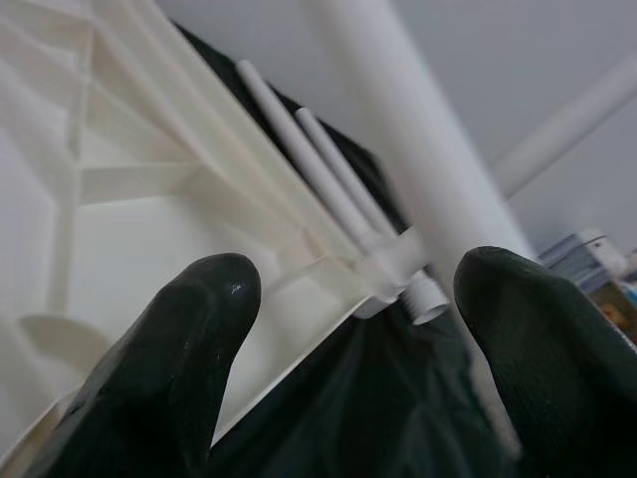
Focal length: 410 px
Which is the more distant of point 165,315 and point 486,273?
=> Point 486,273.
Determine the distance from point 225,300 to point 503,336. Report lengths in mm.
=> Approx. 56 millimetres.
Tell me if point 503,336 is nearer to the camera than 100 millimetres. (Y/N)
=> Y.
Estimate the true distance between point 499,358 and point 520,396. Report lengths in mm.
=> Approx. 9 millimetres.
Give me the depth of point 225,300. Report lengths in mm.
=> Approx. 79 millimetres.
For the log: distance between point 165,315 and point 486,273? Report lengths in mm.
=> Approx. 65 millimetres.
